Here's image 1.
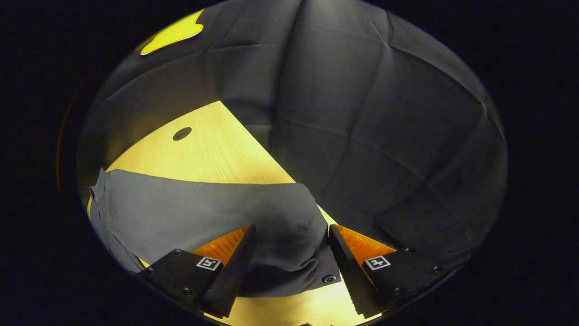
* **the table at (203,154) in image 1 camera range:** 23.3 centimetres
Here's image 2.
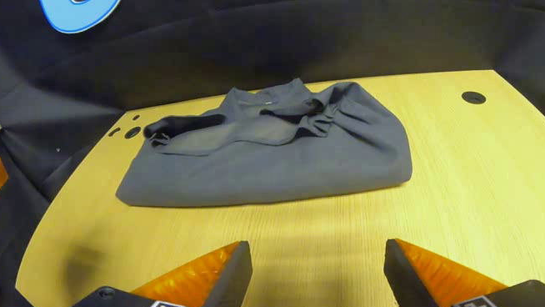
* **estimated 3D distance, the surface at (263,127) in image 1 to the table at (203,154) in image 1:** 32.4 centimetres
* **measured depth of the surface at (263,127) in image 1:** 52.0 centimetres
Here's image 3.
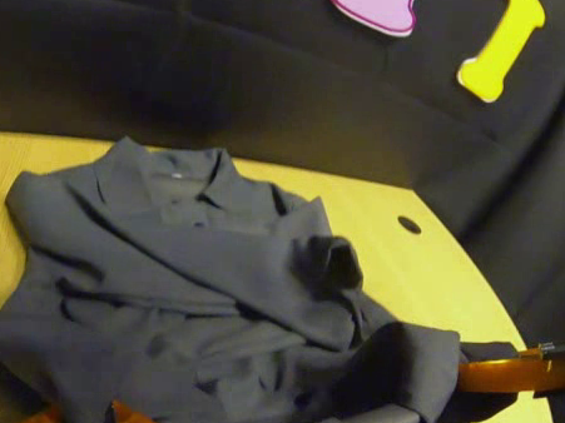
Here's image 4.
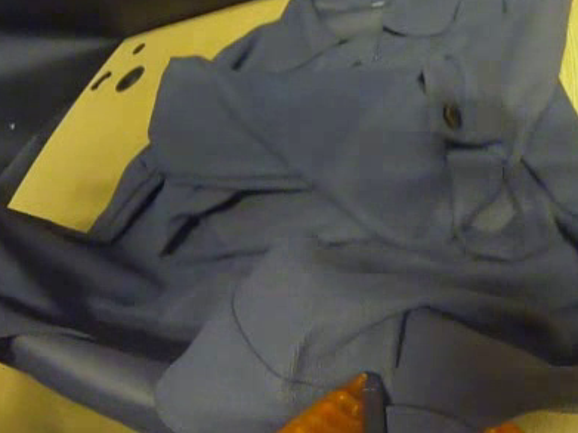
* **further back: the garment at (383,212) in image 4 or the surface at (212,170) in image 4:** the surface at (212,170) in image 4
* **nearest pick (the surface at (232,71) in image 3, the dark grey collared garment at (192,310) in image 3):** the dark grey collared garment at (192,310) in image 3
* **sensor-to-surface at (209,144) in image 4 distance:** 39.0 centimetres
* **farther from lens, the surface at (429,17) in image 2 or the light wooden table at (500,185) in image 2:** the surface at (429,17) in image 2
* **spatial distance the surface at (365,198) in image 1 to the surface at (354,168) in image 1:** 14.0 centimetres
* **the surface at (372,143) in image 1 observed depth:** 33.8 centimetres
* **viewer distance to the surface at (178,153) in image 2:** 47.7 centimetres
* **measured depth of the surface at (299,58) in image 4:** 48.8 centimetres
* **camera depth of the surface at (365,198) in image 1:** 45.0 centimetres
